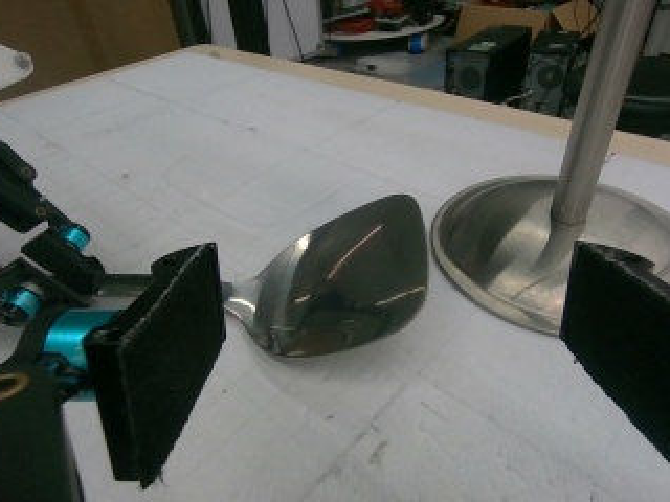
<question>am i right that the spot at (524,423) is further from camera than the spot at (15,321)</question>
<answer>No</answer>
<question>I'm trying to figure out how much farther back the spot at (409,80) is than the spot at (275,65). Any idea in mm? No need to be exact. Digits only.</question>
<answer>1744</answer>
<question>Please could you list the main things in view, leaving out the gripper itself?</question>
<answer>There is a metal serving utensil, a round metal base with an upright pole, a white tabletop, and black computer-like cases and a cardboard box in the background.</answer>
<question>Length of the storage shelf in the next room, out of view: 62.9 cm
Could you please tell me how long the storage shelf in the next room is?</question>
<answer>62.9 cm</answer>
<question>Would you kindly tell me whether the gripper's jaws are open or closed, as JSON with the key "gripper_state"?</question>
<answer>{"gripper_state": "open"}</answer>
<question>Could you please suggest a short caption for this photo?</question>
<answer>A shiny metal utensil lies on a white tabletop between the jaws of a robot gripper.</answer>
<question>Which of the two, the spot at (3,231) or the spoon bowl near (348,279), is further from the camera?</question>
<answer>spot at (3,231)</answer>
<question>Based on this photo, what's the distance between the spoon bowl near (348,279) and the spot at (524,423) in mm? No need to be exact. Digits only.</question>
<answer>89</answer>
